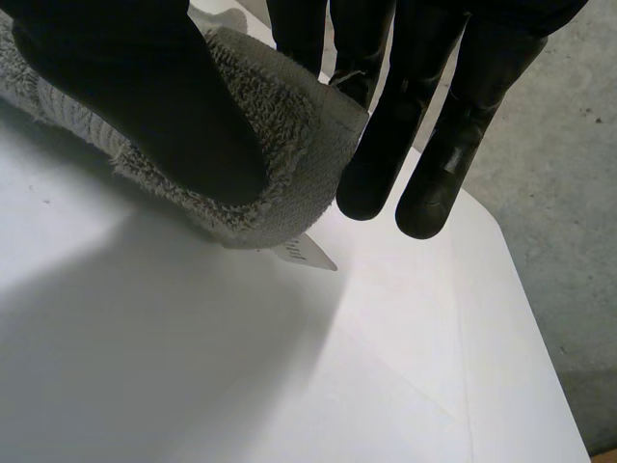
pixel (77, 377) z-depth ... 111 millimeters
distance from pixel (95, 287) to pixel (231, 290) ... 56 millimeters
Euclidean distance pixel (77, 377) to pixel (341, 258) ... 163 millimeters
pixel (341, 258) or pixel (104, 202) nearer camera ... Pixel (104, 202)
